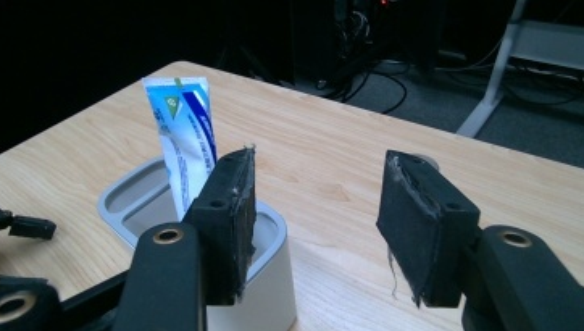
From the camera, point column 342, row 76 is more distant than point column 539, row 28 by 0.45 meters.
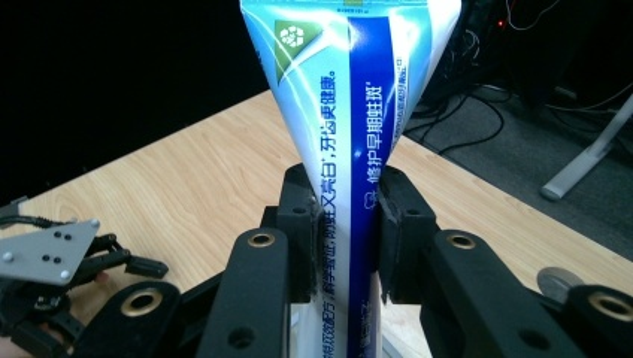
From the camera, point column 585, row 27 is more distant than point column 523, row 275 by 0.73 meters.
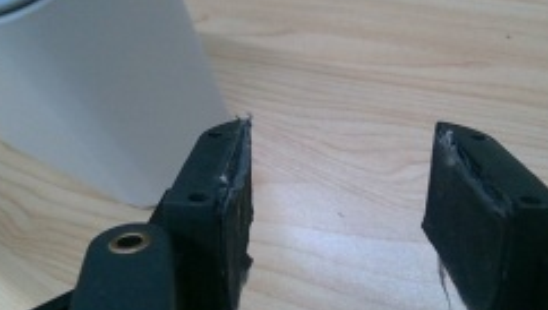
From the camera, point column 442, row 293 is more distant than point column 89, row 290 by 0.11 meters.
